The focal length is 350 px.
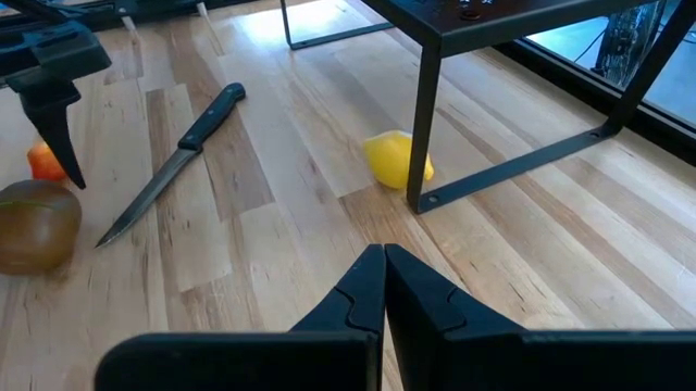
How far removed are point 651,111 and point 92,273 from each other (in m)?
0.464

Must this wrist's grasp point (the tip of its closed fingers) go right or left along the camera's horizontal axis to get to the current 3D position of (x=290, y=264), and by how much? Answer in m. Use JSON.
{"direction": "left", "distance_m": 0.054}

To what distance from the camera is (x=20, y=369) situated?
197 mm

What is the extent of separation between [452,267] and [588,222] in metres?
0.111

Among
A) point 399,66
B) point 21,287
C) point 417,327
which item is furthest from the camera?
point 399,66

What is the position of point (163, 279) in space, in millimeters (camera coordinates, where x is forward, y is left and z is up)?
(233, 127, -56)

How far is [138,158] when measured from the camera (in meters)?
0.320

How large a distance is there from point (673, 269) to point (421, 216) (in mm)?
164

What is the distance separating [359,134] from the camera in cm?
33.4

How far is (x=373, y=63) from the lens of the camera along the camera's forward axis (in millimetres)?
425

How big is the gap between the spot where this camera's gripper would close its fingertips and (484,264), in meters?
0.148

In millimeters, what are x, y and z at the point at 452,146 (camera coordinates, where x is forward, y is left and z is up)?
(317, -88, 45)

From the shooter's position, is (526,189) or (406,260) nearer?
(406,260)

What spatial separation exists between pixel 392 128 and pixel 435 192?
9.1cm

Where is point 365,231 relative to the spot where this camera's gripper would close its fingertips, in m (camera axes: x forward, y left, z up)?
(0.146, 0.003, -0.007)

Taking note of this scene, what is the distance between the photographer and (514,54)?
1.370 feet

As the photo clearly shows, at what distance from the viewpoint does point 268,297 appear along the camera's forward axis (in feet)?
0.733

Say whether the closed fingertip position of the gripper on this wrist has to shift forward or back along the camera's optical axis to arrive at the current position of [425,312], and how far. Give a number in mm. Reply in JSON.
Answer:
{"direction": "back", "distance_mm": 45}

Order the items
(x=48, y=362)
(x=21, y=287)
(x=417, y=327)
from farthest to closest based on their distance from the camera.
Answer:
(x=21, y=287), (x=48, y=362), (x=417, y=327)

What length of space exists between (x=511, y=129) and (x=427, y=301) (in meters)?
0.305

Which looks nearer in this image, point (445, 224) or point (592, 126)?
point (445, 224)

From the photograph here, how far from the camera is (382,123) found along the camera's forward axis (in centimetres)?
34.3

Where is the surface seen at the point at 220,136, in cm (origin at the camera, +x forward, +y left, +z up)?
(33.8, 12.9, 5.7)

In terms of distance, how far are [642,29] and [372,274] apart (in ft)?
6.576

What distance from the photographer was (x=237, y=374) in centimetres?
3.5

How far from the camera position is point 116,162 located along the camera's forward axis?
0.317 meters

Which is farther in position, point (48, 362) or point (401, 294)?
point (48, 362)
